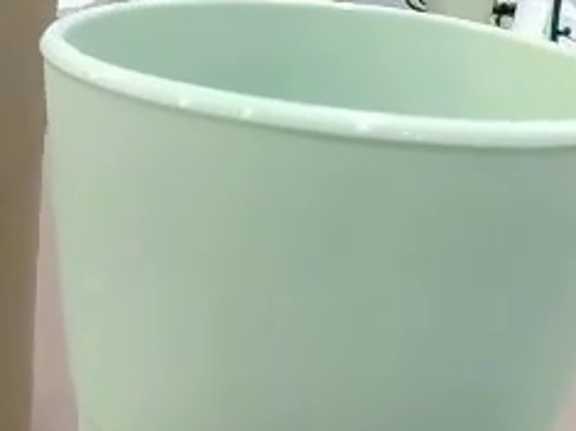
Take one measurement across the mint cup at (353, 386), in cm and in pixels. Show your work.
True span ≈ 6.7 cm
Endpoints: (80, 404), (572, 372)
Apparent span = √((572 − 80)² + (404 − 372)²) = 493 px
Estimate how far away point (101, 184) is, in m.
0.101
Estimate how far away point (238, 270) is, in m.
0.096
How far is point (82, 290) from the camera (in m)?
0.114
